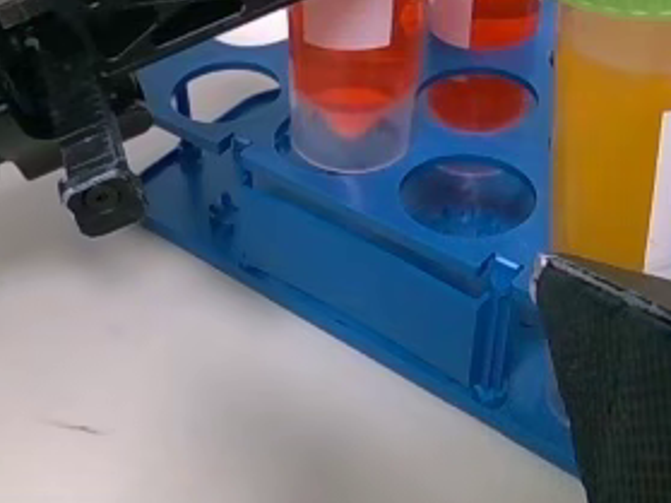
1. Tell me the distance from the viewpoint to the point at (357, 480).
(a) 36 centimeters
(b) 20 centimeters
(b)
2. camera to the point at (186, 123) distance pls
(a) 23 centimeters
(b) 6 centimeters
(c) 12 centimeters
(a)
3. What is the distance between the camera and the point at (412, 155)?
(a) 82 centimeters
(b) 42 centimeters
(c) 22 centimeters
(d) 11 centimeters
(c)
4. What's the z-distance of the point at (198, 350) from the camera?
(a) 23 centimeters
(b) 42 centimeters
(a)
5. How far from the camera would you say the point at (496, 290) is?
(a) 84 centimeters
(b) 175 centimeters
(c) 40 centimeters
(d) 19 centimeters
(d)
